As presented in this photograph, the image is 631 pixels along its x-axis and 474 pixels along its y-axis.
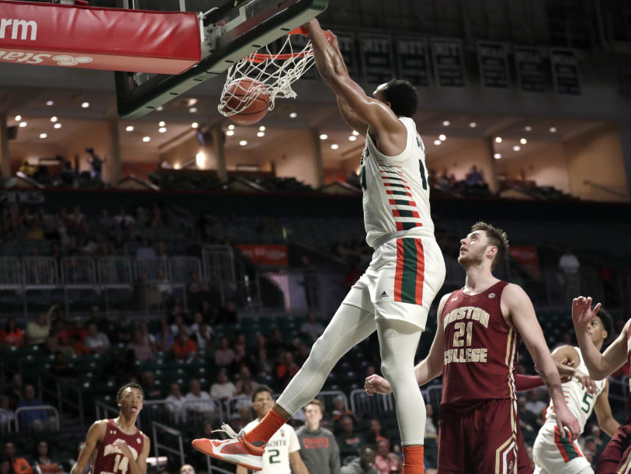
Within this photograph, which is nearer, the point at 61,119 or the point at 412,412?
the point at 412,412

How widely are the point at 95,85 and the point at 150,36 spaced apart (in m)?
20.3

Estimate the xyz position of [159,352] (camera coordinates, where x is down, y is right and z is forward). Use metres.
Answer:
(2.16, -2.92, 17.73)

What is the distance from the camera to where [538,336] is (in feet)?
17.1

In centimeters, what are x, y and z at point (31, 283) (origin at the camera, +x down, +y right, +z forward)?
(97, -596, 1992)

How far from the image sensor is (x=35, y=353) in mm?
17030

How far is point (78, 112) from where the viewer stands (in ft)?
93.9

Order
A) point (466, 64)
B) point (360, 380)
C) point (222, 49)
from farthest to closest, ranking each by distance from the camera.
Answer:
1. point (466, 64)
2. point (360, 380)
3. point (222, 49)

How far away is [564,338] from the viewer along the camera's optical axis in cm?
2158

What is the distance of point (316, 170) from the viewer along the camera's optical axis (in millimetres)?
31221

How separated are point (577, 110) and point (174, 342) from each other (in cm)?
1891

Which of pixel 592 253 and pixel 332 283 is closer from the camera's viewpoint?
pixel 332 283

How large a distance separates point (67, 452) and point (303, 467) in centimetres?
563

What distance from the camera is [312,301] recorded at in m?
23.2

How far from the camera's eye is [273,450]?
30.7ft

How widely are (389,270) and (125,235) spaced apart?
18726 millimetres

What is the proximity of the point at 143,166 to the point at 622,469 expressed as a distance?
28.8m

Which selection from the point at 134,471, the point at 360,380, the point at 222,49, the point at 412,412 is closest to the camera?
the point at 412,412

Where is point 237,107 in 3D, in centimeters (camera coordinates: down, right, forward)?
(-88, -53, 645)

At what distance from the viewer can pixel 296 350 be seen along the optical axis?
1866cm

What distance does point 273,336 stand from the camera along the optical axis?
778 inches

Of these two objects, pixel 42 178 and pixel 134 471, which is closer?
pixel 134 471

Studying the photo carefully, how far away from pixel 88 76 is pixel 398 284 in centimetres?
2211
